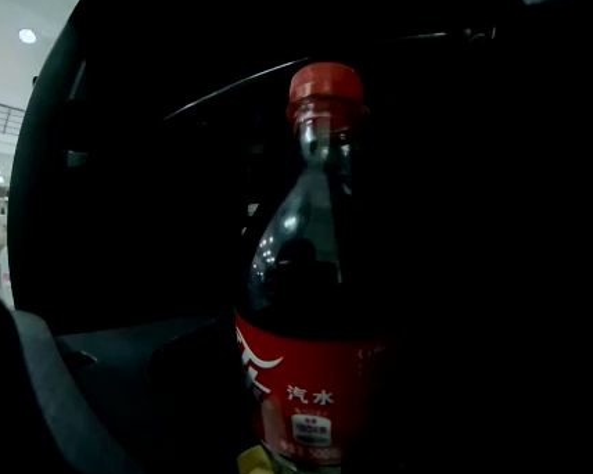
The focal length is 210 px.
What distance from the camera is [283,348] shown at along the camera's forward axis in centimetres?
9.1

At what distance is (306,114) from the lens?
0.092m

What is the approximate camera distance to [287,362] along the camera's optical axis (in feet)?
0.299

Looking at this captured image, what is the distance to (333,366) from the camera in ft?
0.277

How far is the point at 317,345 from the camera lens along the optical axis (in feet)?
0.277

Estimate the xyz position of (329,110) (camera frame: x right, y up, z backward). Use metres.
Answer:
(0.015, 0.062, -0.089)

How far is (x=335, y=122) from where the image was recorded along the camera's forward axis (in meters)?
0.091

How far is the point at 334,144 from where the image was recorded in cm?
9.2

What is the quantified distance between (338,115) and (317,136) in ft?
0.050

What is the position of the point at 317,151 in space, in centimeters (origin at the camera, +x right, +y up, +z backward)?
(1.0, 4.1, -9.4)

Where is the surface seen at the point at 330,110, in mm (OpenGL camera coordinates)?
(15, 62, -89)

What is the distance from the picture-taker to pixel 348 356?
0.275 ft

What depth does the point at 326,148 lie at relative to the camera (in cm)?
9.3
